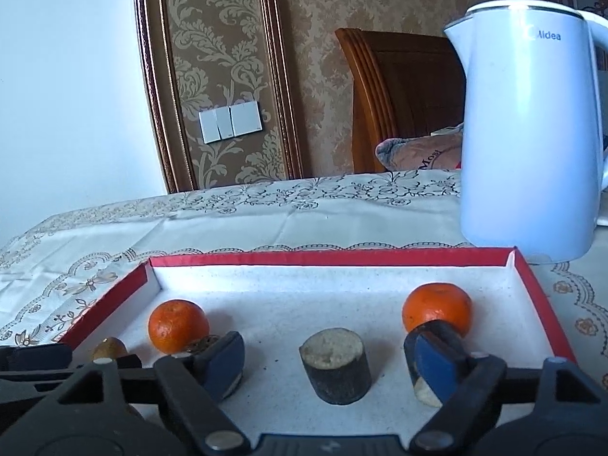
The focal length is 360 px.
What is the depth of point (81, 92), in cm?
72.8
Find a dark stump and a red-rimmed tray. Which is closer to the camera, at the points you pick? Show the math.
Dark stump: at (336, 372), depth ≈ 16.6 cm
Red-rimmed tray: at (540, 300), depth ≈ 18.9 cm
Compare the depths: 16.6 < 18.9
Closer: dark stump
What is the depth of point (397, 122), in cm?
114.1
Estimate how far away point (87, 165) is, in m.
0.812
